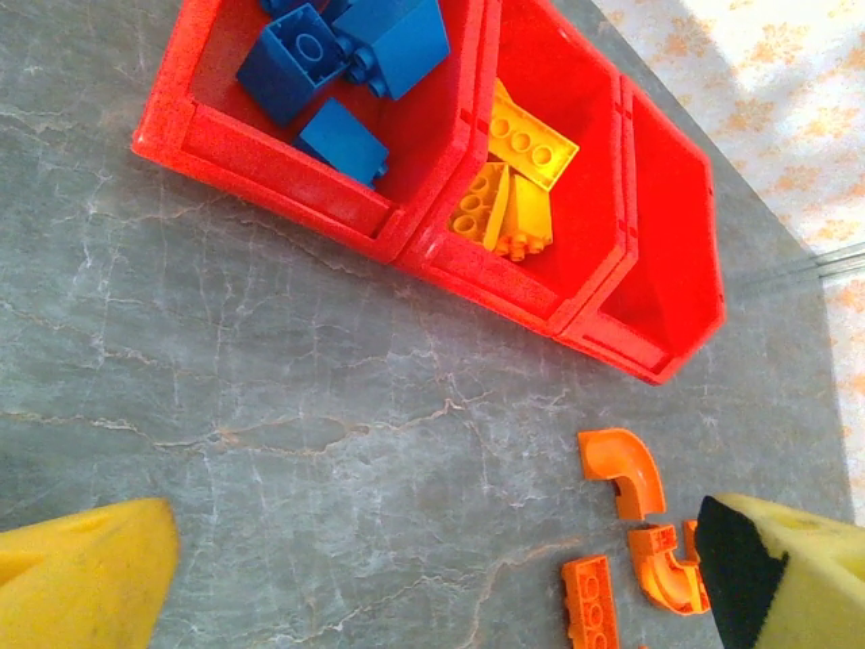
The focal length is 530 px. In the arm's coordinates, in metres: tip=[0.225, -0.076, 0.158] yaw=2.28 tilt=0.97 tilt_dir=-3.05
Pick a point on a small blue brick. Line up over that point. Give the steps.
Small blue brick: at (334, 138)
Spot straight below the gripper: (187, 501)
Offset right in the picture ≈ 0.037 m
Offset up in the picture ≈ 0.162 m
Picture right, in the arm's axes = (cos(yaw), sin(yaw)) = (cos(2.28), sin(2.28)) = (-0.651, 0.759)
Picture up, in the arm's axes = (-sin(yaw), cos(yaw)) = (-0.759, -0.651)
Move = offset right × picture right + offset up × picture up = 0.037 × (-0.651, 0.759) + 0.162 × (-0.759, -0.651) = (-0.147, -0.077) m
Target = tip + move = (0.225, -0.076) + (-0.147, -0.077) = (0.078, -0.153) m
Length of the move = √((-0.147)² + (-0.077)²) = 0.166 m
Lined up before the move (within 0.02 m)? 0.166 ≥ 0.02, so no
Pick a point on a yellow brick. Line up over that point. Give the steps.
Yellow brick: at (523, 142)
Spot straight below the gripper: (187, 501)
Offset right in the picture ≈ 0.163 m
Offset up in the picture ≈ 0.208 m
Picture right, in the arm's axes = (cos(yaw), sin(yaw)) = (cos(2.28), sin(2.28)) = (-0.651, 0.759)
Picture up, in the arm's axes = (-sin(yaw), cos(yaw)) = (-0.759, -0.651)
Move = offset right × picture right + offset up × picture up = 0.163 × (-0.651, 0.759) + 0.208 × (-0.759, -0.651) = (-0.264, -0.012) m
Target = tip + move = (0.225, -0.076) + (-0.264, -0.012) = (-0.039, -0.088) m
Length of the move = √((-0.264)² + (-0.012)²) = 0.264 m
Lined up before the move (within 0.02 m)? 0.264 ≥ 0.02, so no
